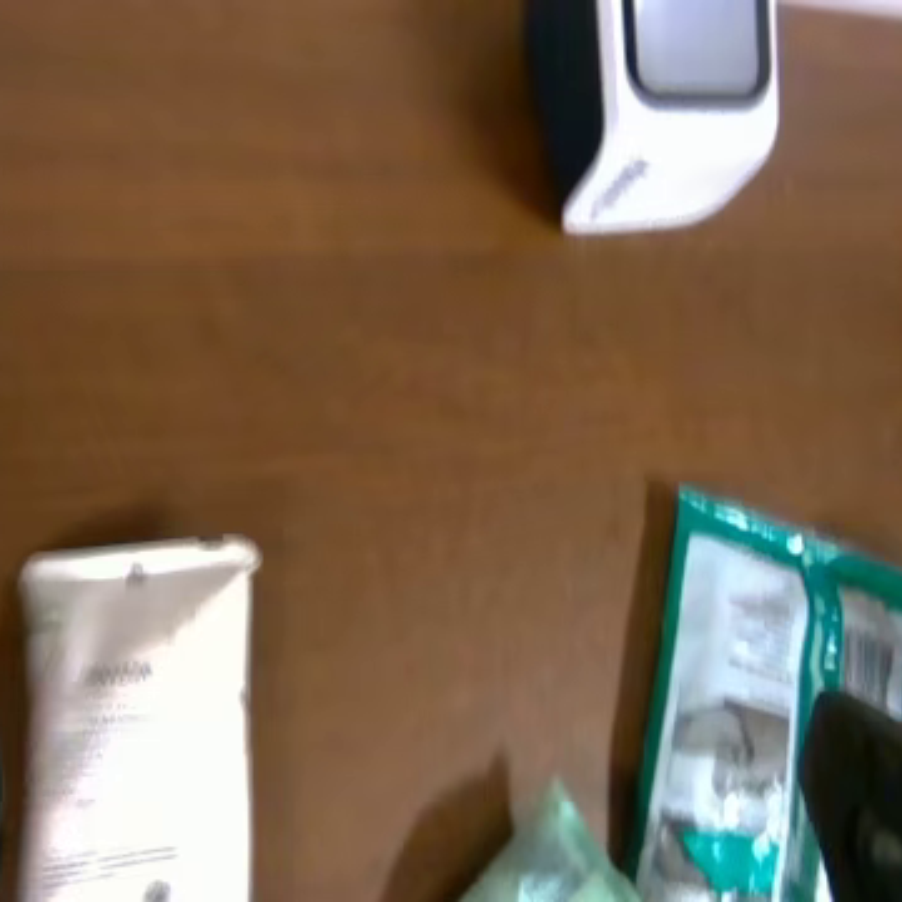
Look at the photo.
Looking at the picture, are the fingertips to the right or to the left of the white tube?
Right
Moving the soft light green packet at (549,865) horizontally to reach the white tube: right or left?
Left
do the fingertips overshoot the soft light green packet when the gripper goes 10 inches forward? (Y/N)
Y
